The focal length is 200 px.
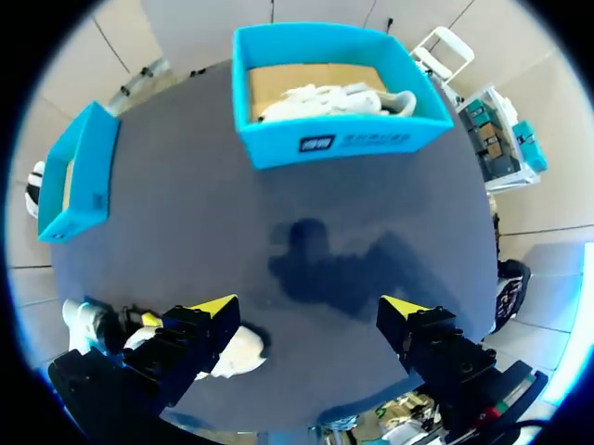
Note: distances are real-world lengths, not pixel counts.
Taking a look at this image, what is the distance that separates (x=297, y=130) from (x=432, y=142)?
0.40 metres

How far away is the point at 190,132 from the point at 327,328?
0.49 metres

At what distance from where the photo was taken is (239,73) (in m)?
0.21

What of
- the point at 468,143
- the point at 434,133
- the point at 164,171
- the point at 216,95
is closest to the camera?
the point at 434,133

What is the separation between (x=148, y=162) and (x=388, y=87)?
0.62 meters

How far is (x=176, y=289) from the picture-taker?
0.993 feet

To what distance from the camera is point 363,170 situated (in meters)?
0.37

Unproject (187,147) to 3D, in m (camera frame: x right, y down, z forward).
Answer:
(-0.257, -0.167, 0.324)

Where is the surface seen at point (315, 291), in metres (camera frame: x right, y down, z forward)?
(0.009, 0.115, 0.341)

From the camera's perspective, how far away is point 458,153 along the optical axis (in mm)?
426

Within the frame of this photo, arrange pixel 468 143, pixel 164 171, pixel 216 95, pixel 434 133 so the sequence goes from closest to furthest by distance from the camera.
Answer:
pixel 434 133
pixel 164 171
pixel 216 95
pixel 468 143

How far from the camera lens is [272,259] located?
0.34m

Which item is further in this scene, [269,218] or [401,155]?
[401,155]

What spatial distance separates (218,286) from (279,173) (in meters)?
0.23

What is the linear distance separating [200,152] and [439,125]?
0.46 meters

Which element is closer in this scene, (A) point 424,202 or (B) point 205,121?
(B) point 205,121

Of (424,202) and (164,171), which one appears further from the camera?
(424,202)

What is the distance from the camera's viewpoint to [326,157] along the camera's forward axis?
1.139 ft

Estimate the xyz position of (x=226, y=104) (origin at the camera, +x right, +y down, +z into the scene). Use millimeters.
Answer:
(-185, -275, 343)

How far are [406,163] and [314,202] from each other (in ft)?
0.78

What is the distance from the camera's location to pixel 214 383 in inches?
11.54

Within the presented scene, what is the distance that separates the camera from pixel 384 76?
0.38 metres

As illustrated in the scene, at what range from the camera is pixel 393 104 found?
31.6 centimetres
